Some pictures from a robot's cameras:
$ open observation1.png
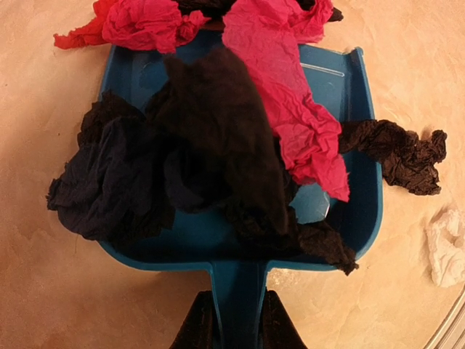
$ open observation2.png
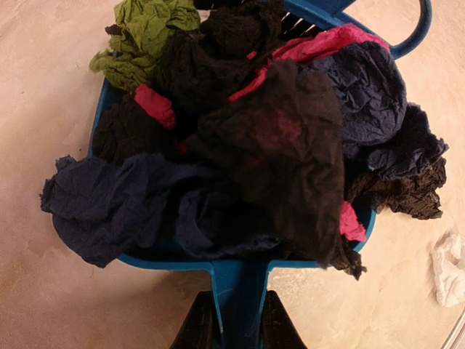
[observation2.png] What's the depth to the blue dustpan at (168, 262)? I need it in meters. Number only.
0.078
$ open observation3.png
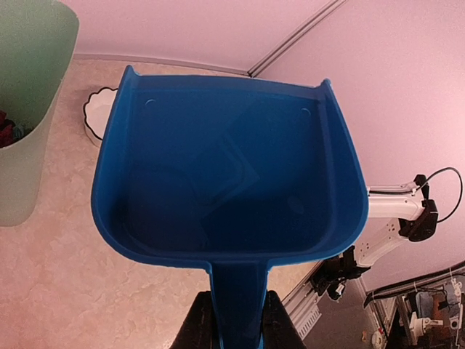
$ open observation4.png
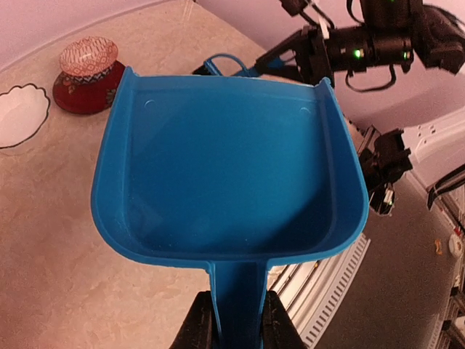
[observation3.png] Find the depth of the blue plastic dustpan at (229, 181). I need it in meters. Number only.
0.120
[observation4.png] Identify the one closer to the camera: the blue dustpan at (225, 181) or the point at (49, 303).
blue dustpan at (225, 181)
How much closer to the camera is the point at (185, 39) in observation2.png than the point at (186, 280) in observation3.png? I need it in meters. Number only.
0.372
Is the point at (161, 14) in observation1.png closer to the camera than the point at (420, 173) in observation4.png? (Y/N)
Y.
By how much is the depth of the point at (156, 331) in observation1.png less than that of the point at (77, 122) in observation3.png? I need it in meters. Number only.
0.328
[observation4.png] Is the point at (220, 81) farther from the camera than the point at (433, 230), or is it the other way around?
point at (433, 230)
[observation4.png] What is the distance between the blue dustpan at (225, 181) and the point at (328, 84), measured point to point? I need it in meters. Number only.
0.088
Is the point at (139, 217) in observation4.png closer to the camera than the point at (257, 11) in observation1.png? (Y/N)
N.
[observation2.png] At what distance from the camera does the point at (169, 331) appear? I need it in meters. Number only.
0.096
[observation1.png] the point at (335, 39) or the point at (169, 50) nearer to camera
point at (169, 50)
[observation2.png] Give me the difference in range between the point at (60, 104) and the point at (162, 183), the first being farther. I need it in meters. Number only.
0.042
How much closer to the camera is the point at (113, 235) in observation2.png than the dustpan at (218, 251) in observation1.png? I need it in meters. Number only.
0.041
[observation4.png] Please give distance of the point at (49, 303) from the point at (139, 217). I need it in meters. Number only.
0.311
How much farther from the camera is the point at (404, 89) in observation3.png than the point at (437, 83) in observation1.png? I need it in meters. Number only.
0.522
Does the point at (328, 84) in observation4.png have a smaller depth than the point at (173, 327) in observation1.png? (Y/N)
N.
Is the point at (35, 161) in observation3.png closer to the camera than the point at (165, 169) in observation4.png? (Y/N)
N.
